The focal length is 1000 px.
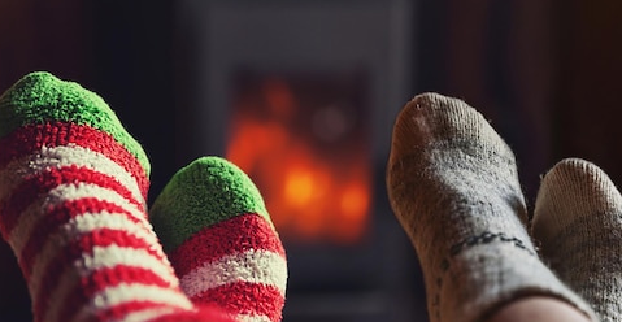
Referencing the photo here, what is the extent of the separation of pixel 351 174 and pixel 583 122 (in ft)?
1.46

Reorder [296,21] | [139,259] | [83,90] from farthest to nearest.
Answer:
[296,21] > [83,90] > [139,259]

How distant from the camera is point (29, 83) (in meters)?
0.92

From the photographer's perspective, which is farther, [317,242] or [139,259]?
[317,242]

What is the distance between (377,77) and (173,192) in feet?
2.79

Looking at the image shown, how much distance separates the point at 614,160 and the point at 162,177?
842mm

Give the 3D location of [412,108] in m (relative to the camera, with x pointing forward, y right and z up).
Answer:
(1.11, 0.11, 0.06)

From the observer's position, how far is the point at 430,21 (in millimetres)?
1839

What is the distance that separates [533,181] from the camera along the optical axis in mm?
1829

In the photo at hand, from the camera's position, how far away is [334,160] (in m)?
1.80

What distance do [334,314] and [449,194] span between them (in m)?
0.84

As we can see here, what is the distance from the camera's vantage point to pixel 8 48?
175cm

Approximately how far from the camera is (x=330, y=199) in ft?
5.91

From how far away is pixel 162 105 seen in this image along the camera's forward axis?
1794mm

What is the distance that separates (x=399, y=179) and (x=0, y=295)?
41.2 inches

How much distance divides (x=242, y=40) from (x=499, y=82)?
0.48 m

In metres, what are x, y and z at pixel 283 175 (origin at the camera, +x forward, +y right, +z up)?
(1.79, -0.05, -0.03)

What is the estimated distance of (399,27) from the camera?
1749 millimetres

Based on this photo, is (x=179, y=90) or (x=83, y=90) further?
(x=179, y=90)

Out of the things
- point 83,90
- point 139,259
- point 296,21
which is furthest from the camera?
point 296,21

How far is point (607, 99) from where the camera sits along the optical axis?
1.85 metres

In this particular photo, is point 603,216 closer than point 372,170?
Yes

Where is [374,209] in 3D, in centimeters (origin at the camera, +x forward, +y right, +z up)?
(180, 11, -9)
